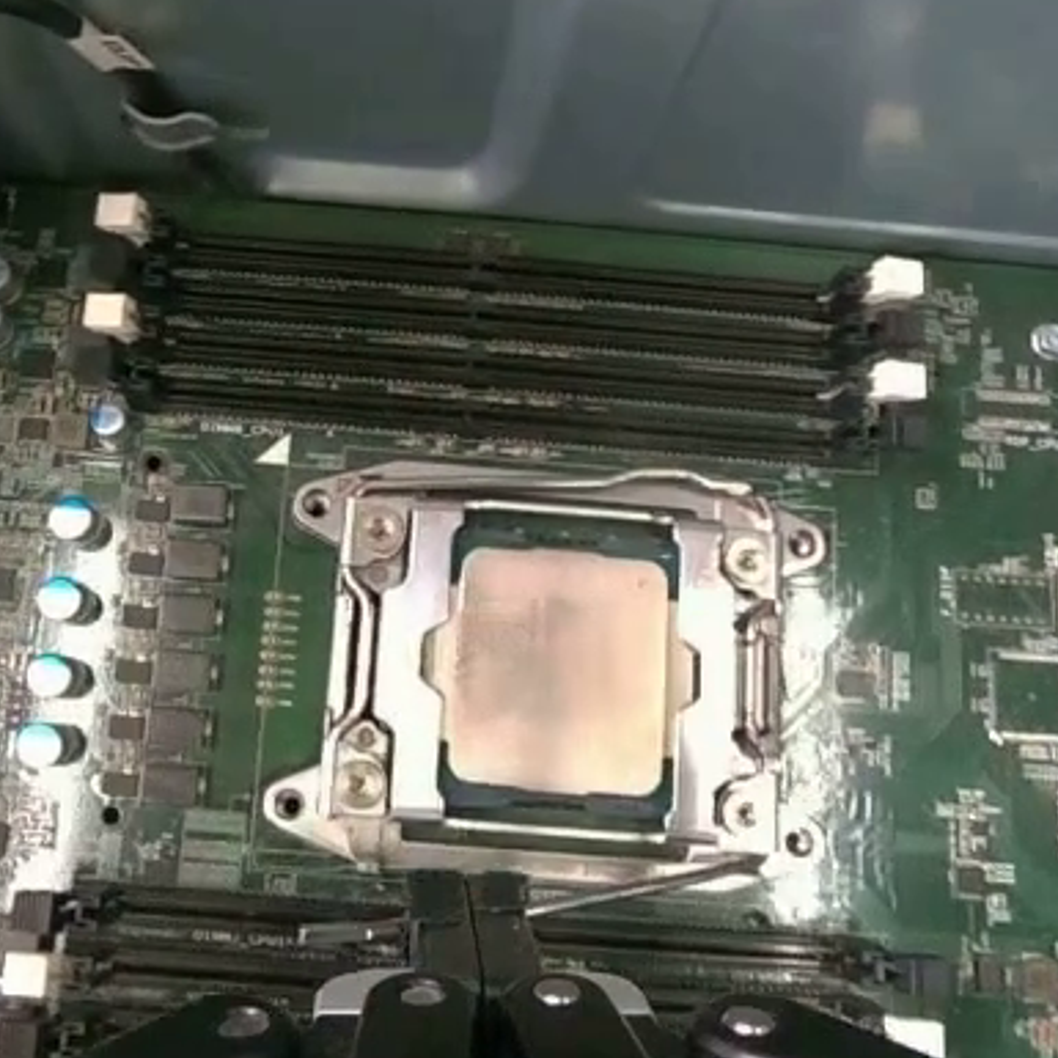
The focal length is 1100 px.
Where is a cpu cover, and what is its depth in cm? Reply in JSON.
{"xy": [724, 649], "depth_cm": 20.0}
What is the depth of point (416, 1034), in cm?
10.2
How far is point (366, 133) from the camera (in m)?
0.207
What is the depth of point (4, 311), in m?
0.214
